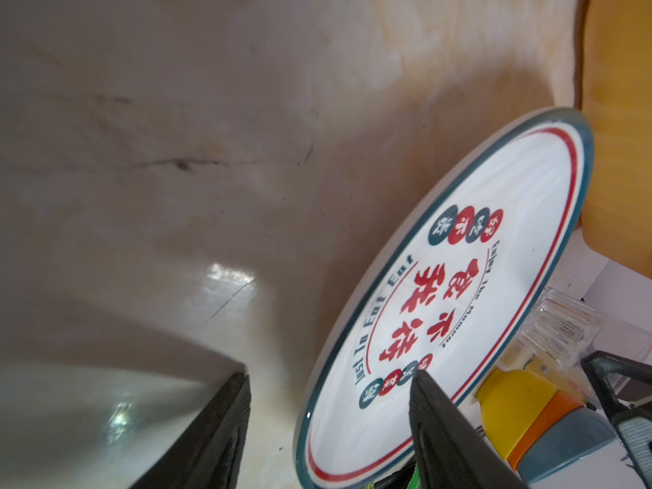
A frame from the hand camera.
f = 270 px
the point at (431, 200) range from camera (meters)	0.073
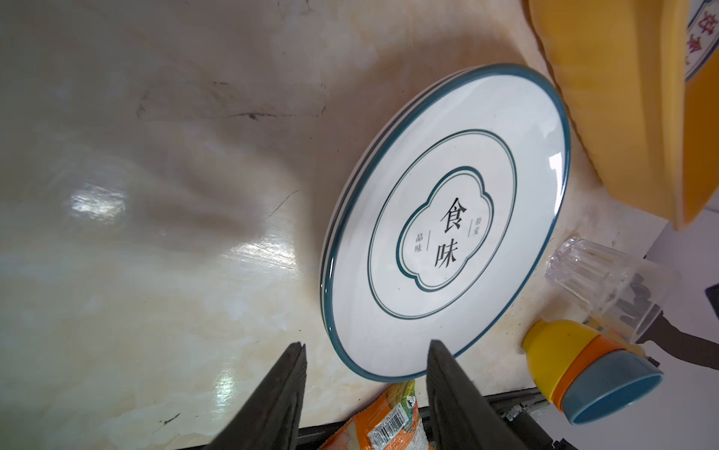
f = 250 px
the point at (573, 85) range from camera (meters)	0.166
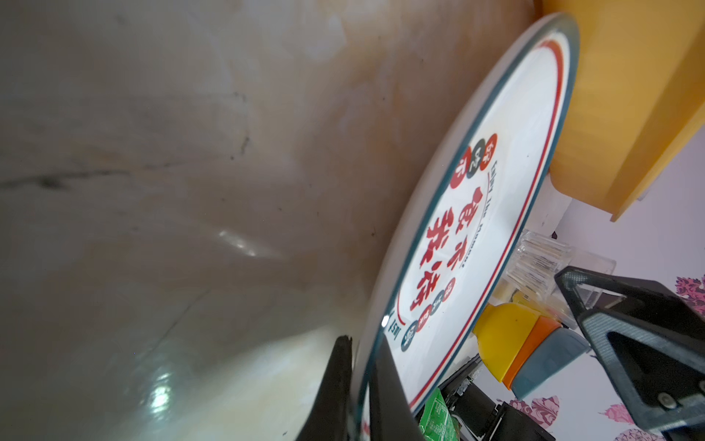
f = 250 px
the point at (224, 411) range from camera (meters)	0.089
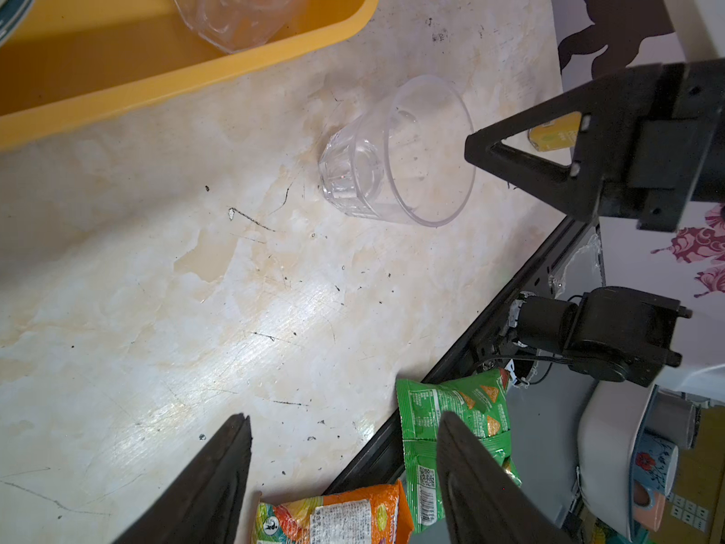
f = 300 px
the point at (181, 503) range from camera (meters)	0.060
